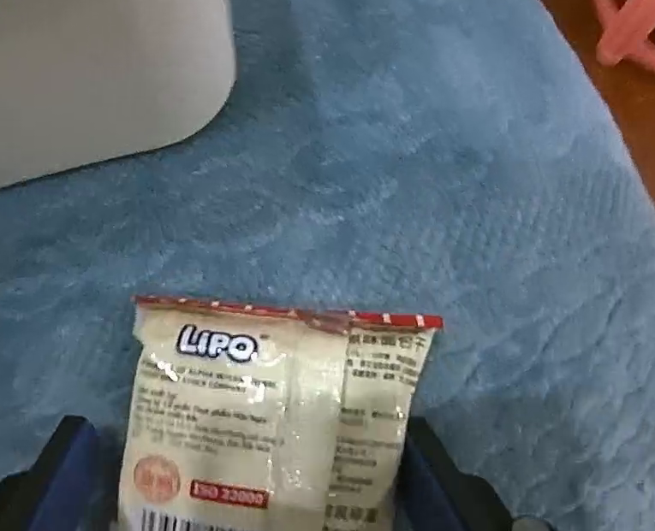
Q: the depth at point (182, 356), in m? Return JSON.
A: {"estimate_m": 0.106}
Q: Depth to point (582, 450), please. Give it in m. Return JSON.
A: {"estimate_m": 0.115}
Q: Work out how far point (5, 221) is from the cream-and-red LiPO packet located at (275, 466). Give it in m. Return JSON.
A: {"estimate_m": 0.095}
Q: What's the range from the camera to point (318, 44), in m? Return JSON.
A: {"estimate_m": 0.134}
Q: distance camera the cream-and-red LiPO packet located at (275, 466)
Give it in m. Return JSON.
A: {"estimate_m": 0.101}
